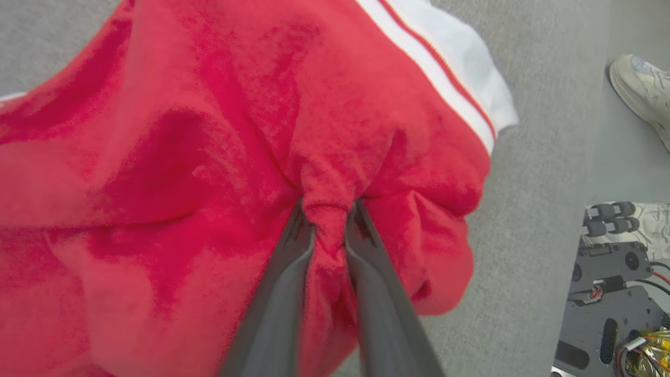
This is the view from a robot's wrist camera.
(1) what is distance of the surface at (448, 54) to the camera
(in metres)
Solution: 0.140 metres
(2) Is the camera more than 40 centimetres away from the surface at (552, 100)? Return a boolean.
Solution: false
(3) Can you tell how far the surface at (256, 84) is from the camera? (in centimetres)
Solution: 11.4 centimetres
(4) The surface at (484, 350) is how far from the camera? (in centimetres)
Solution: 14.6 centimetres
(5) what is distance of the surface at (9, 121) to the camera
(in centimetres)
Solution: 10.3 centimetres
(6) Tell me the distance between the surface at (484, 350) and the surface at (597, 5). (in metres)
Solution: 0.274 metres
